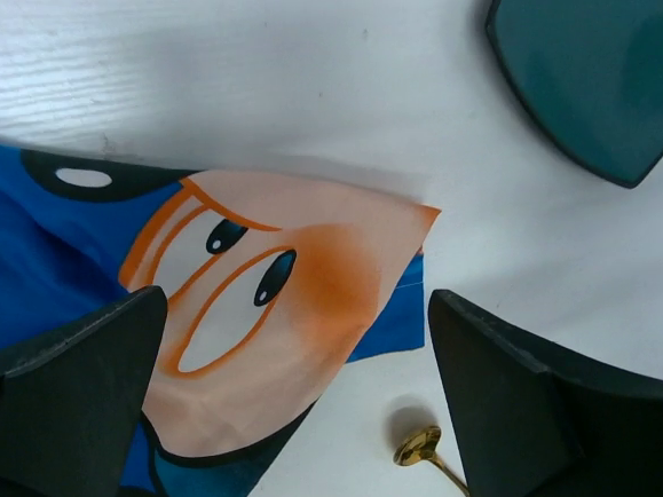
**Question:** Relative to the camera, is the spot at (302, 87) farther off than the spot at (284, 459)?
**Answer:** no

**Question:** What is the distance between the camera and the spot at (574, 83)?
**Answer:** It's roughly 10.9 inches from the lens.

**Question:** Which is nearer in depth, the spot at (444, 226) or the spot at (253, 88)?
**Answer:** Going with the spot at (253, 88).

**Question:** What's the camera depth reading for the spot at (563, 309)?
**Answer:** About 14.3 inches from the camera.

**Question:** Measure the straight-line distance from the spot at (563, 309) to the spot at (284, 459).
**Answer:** ~9.7 inches

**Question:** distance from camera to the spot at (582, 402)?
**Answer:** Its depth is about 2.6 inches.

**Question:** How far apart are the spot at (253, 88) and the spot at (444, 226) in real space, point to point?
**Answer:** My estimate is 5.9 inches.

